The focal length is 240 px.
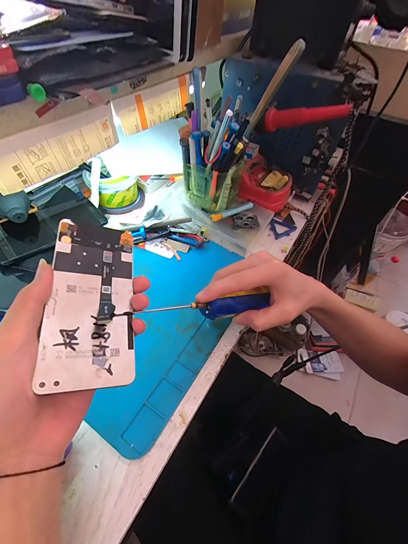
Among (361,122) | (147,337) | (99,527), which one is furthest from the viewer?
(361,122)

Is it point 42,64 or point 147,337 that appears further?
point 147,337

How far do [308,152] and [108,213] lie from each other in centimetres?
38.0

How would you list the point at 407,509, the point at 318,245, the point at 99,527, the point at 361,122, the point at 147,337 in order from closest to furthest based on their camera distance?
the point at 99,527 < the point at 147,337 < the point at 407,509 < the point at 361,122 < the point at 318,245

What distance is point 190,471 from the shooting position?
1.274 ft

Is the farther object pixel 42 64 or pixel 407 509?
pixel 407 509

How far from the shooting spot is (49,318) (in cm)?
18.7

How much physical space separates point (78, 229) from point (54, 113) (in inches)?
4.79

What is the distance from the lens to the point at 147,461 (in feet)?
0.753

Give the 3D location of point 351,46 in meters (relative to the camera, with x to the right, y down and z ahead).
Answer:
(0.241, -0.368, 0.392)

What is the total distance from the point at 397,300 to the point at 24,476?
2.032 metres

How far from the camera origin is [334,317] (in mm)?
344

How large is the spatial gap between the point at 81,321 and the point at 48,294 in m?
0.032

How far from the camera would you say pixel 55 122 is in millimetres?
244

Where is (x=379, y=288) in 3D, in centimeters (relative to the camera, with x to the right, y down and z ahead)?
(119.1, 11.3, 162.7)

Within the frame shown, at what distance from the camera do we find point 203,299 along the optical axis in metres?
0.255

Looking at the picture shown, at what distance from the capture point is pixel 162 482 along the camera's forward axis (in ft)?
1.245

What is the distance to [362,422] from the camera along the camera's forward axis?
1045 mm

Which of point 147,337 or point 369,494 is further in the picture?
point 369,494

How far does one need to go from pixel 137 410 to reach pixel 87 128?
1.035 feet

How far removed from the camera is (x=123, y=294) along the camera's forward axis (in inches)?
8.94

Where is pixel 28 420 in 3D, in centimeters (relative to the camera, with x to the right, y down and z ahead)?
(-11.6, 9.8, 15.8)

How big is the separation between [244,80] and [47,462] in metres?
0.544
